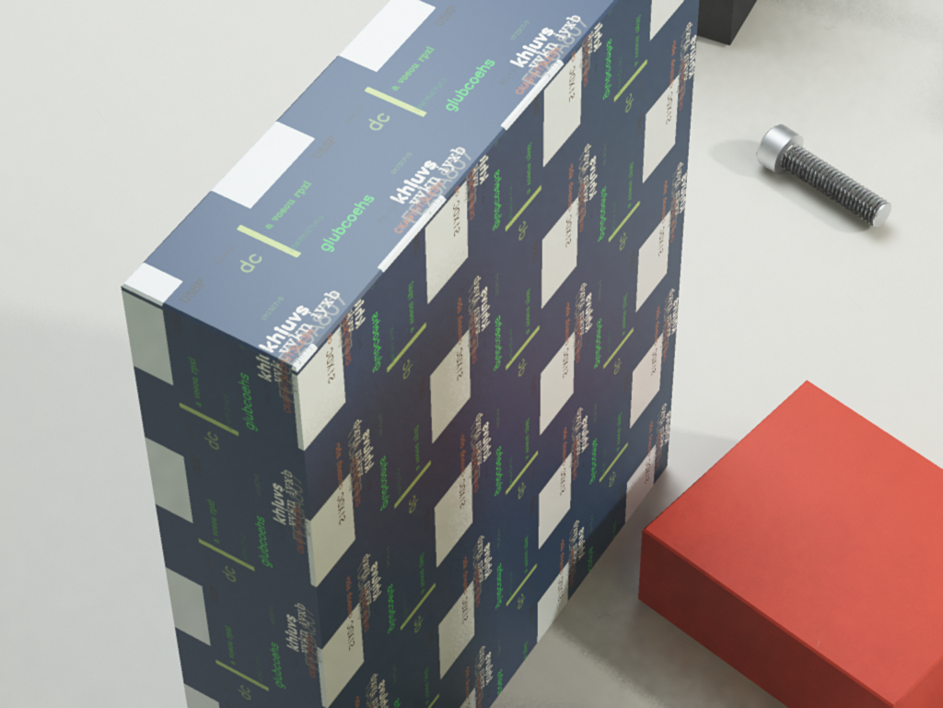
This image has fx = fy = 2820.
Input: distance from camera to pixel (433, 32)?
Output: 81.3cm
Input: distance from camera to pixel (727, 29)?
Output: 120.2cm
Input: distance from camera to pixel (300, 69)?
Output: 120.4cm
